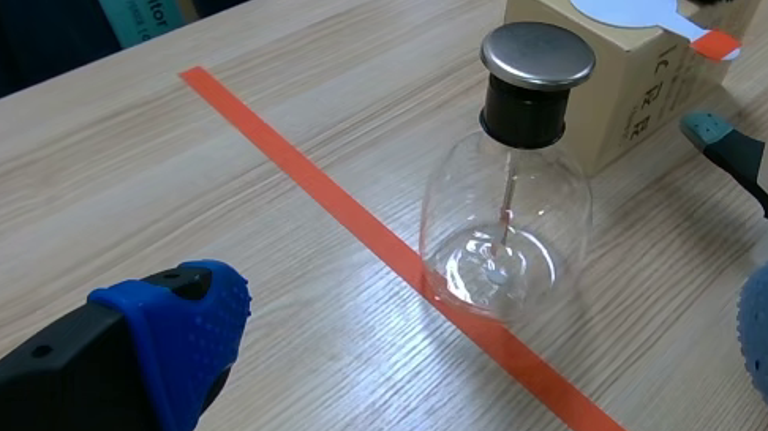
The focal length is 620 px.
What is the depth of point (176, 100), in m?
0.477
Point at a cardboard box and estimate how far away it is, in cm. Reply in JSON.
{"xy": [650, 76], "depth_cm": 39.4}
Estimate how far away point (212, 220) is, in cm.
40.2
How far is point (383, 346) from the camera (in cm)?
34.8
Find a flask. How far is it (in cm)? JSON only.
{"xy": [506, 221], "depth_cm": 31.7}
